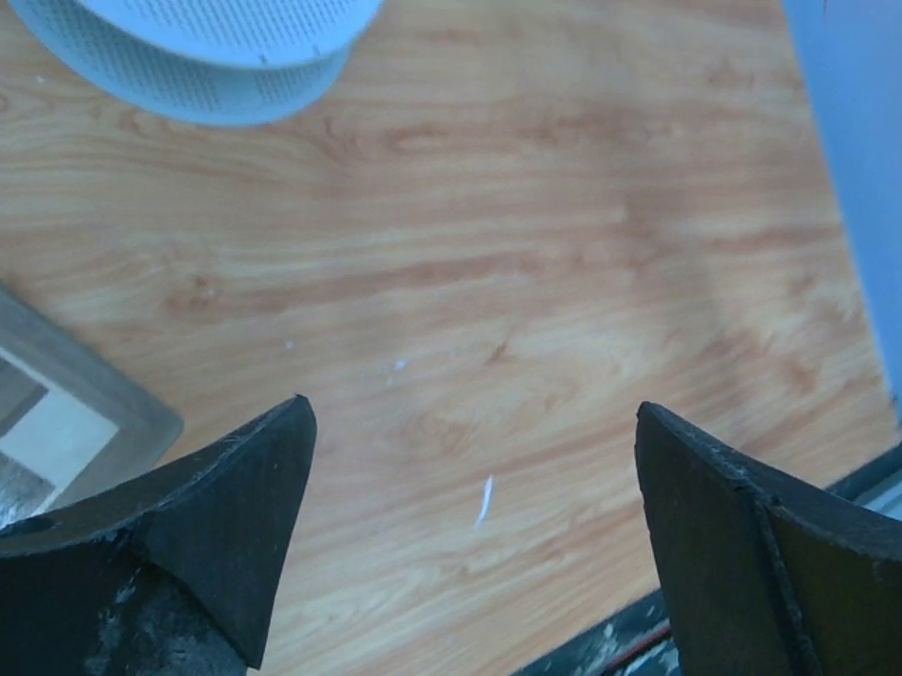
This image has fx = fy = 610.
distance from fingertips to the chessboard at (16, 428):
0.229 m
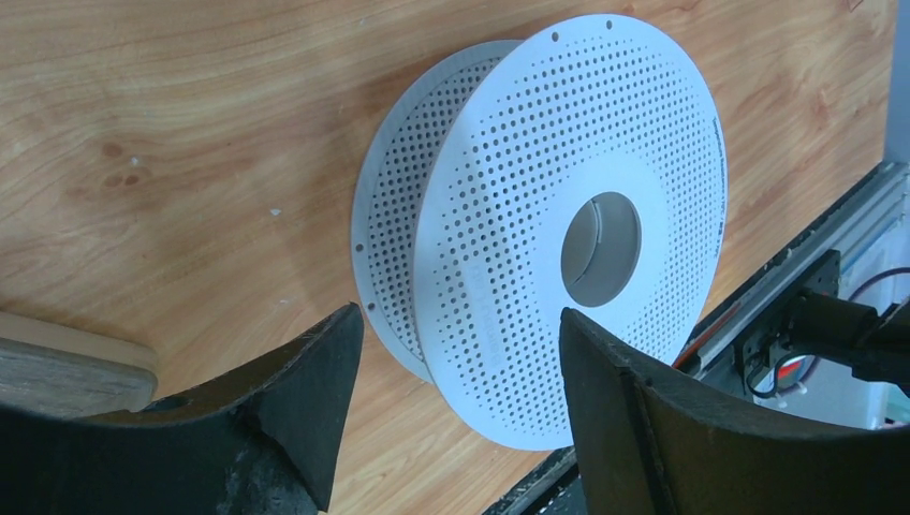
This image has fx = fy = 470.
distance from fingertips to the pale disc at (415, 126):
0.105 m
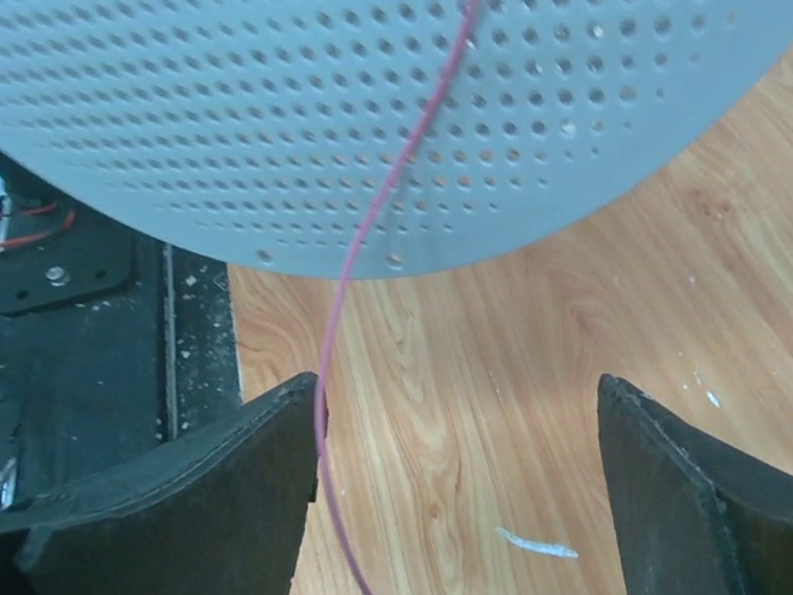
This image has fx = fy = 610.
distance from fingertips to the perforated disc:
0.083 m
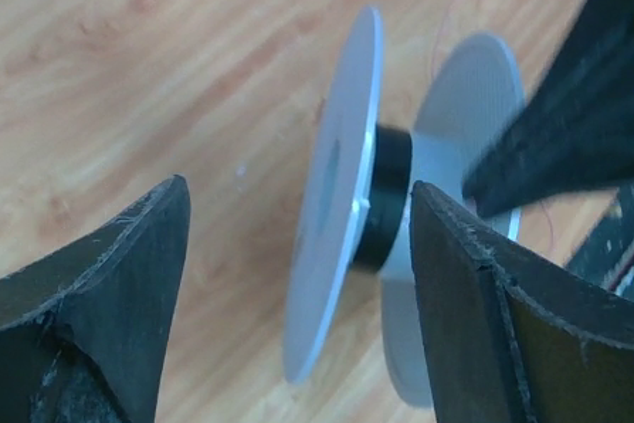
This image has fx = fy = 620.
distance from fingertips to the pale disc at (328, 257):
0.099 m
